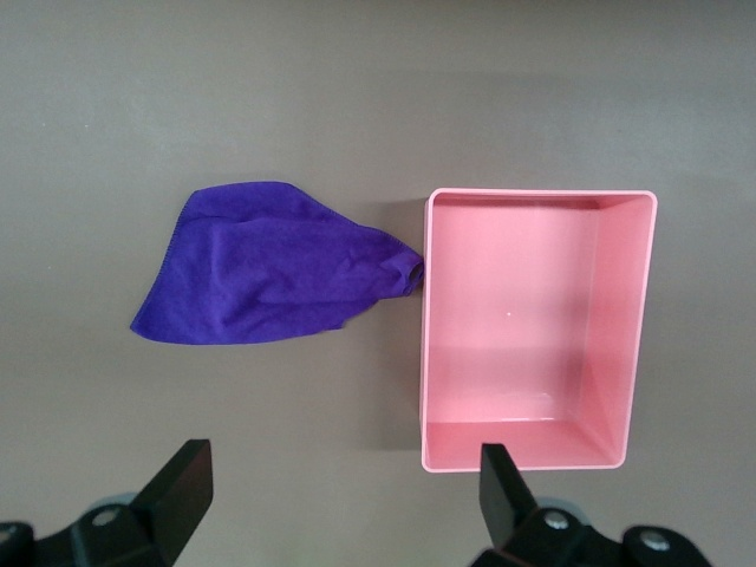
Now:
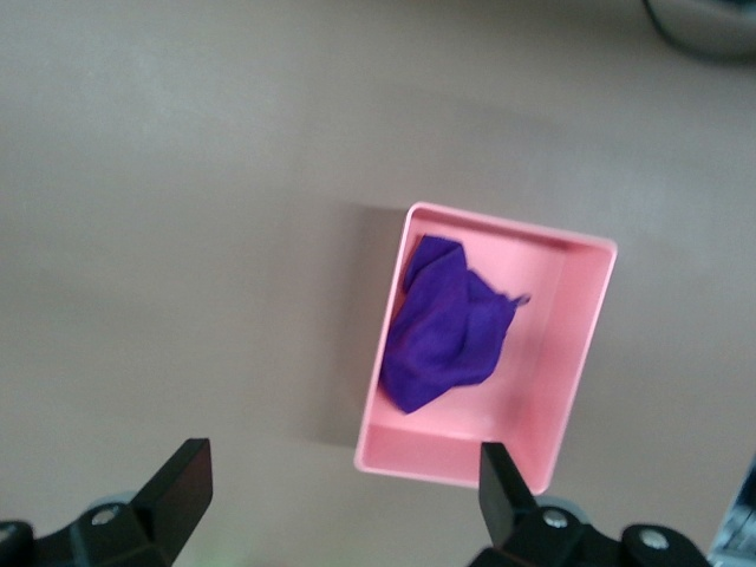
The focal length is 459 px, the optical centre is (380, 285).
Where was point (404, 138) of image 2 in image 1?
[409, 125]
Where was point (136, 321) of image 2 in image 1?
[177, 361]
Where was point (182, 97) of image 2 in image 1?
[179, 129]
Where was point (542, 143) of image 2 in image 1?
[554, 100]
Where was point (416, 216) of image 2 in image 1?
[437, 202]
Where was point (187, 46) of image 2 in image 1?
[174, 77]
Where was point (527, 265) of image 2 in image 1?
[560, 230]
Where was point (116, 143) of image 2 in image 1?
[124, 188]
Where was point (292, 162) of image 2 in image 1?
[300, 172]
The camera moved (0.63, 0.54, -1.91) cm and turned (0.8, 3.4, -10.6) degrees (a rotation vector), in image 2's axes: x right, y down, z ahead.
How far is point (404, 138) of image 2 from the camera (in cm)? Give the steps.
Same point in image 1: (409, 125)
Lens distortion: small
Without the rotation = (409, 125) rotated by (-0.8, -3.4, 10.6) degrees = (410, 138)
Shift in x = 410 − 404 = 6 px, too small to triangulate
Estimated depth ≈ 57.2 cm
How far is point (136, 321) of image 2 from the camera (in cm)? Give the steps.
Same point in image 1: (177, 361)
Lens distortion: small
Without the rotation = (177, 361) rotated by (-0.8, -3.4, 10.6) degrees = (132, 327)
Shift in y = 327 − 321 = 6 px, too small to triangulate
Estimated depth ≈ 59.5 cm
